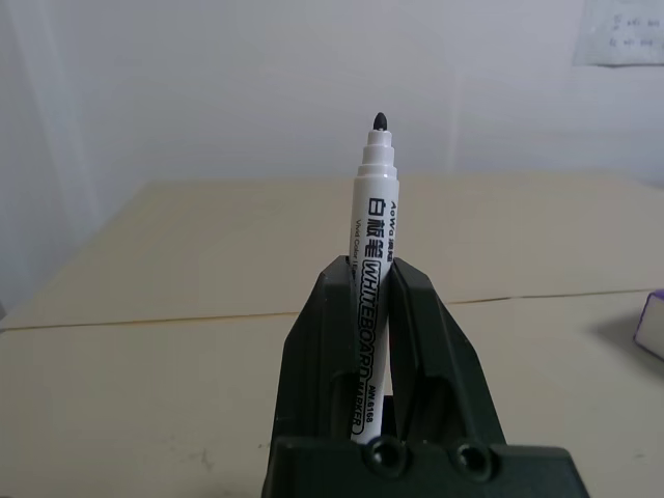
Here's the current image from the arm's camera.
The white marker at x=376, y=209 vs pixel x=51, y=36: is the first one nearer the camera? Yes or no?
Yes

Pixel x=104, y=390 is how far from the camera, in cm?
34.2 cm

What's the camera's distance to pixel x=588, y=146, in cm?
95.1 cm

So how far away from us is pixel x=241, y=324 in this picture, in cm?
42.0 cm

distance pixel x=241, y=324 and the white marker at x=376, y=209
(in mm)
332 mm

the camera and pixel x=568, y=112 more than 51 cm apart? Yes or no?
Yes

